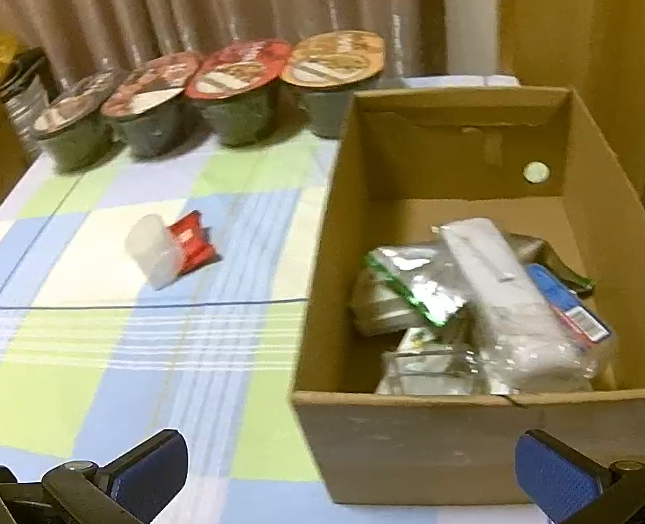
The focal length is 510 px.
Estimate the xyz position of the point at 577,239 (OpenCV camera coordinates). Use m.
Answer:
(0.230, -0.024, 0.435)

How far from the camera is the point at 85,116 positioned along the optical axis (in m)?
0.654

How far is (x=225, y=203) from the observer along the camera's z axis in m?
0.574

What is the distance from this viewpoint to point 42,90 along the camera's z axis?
147.1 centimetres

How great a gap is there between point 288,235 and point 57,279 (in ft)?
0.875

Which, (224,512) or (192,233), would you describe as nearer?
(224,512)

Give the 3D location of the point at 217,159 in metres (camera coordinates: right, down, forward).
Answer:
(-0.133, -0.131, 0.651)

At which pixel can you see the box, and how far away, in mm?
(459, 440), 233 mm

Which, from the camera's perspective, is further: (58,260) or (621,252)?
(58,260)

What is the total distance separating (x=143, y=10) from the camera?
1407mm

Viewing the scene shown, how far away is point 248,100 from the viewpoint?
0.604 metres

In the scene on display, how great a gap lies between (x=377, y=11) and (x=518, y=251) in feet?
4.280

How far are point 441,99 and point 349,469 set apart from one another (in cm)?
32.4

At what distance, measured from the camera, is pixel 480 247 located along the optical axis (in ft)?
1.054

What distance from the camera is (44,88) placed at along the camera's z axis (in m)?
1.488

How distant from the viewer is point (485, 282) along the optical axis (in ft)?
0.963

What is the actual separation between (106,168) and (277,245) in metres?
0.350
